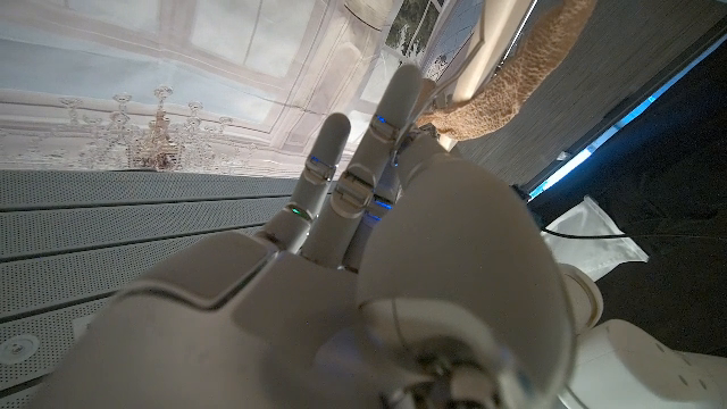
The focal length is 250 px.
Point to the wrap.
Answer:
[517, 75]

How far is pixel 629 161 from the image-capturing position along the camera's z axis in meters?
1.15

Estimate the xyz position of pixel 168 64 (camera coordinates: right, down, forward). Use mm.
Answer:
(-304, -210, 385)

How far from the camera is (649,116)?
1.20m

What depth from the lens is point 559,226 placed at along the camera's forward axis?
121.3 centimetres

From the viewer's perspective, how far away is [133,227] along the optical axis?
108.1cm

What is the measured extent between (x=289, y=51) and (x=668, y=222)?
4.452 feet

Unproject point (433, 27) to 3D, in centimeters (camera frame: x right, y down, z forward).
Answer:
(16.3, -42.8, 63.1)

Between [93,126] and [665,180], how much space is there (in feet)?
5.51

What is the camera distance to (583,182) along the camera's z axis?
1327 millimetres

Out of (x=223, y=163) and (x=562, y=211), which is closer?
(x=223, y=163)

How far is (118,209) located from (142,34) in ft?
3.60

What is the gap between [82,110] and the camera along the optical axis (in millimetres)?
381

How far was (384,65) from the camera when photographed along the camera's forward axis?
586 mm

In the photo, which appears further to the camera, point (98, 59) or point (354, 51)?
point (354, 51)

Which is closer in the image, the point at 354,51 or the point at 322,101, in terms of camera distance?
the point at 354,51

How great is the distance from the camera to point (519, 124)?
65.45 inches

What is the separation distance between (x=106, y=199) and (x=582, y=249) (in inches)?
79.43
